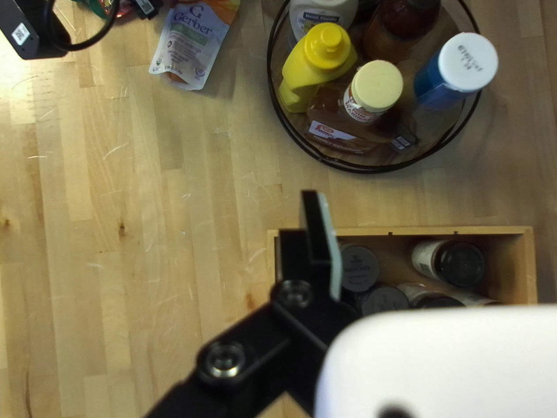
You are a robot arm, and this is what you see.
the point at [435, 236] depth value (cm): 50.9
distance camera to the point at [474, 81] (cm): 32.1
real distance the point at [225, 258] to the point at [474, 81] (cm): 33.3
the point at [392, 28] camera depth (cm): 43.8
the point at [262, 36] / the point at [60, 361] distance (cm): 45.1
